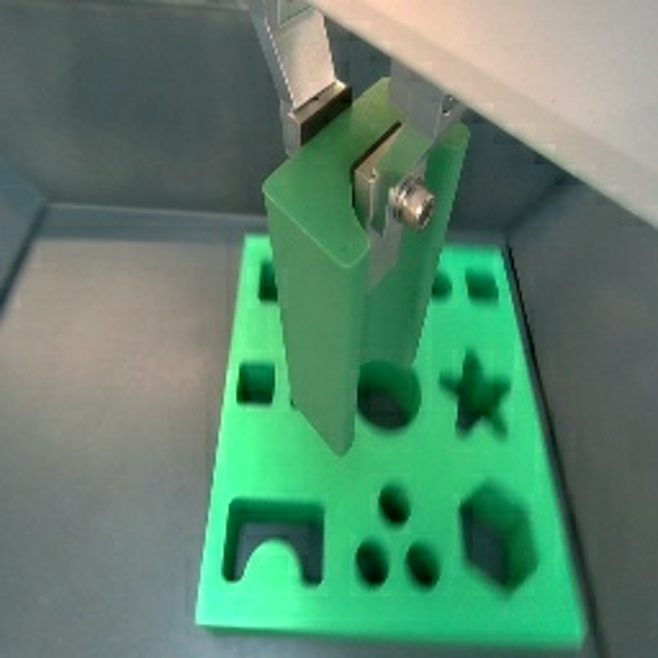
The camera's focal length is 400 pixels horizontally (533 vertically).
I'd like the distance from the camera to the point at (196, 307). 0.384m.
Find the depth of the point at (559, 543). 0.255m.
Depth to the point at (230, 26), please. 0.328m.
